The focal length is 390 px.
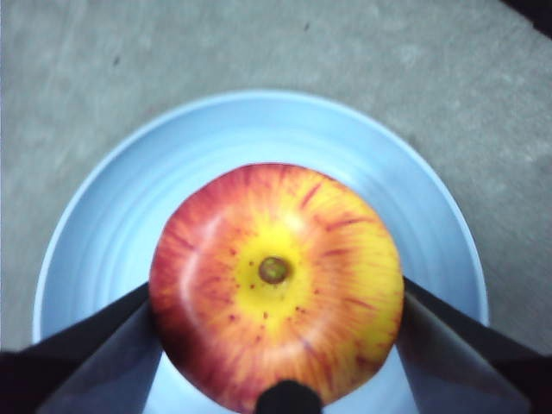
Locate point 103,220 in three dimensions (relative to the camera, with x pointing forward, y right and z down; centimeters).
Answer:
(21.1, -9.7, 0.8)

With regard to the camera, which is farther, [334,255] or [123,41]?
[123,41]

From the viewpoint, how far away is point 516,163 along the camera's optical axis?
0.706 feet

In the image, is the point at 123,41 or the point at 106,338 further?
the point at 123,41

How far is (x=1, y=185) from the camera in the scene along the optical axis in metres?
0.226

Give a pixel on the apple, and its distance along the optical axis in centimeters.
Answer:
(276, 285), 9.5 centimeters

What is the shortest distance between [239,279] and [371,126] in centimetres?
14.3

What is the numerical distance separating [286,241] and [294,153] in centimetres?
13.1

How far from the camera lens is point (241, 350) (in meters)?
0.091

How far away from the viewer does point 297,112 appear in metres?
0.219

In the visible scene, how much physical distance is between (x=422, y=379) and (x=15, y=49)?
30.0 cm

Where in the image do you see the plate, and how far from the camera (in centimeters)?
[130, 197], 21.5 centimeters

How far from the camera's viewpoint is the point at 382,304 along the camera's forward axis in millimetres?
96

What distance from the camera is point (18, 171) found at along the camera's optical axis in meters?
0.229

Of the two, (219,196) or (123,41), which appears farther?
(123,41)

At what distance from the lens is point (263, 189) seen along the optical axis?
0.101 m

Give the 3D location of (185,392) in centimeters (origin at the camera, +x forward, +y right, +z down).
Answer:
(18.6, -4.6, 8.9)

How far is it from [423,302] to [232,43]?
0.205 metres

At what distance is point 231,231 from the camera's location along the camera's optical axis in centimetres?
9.8
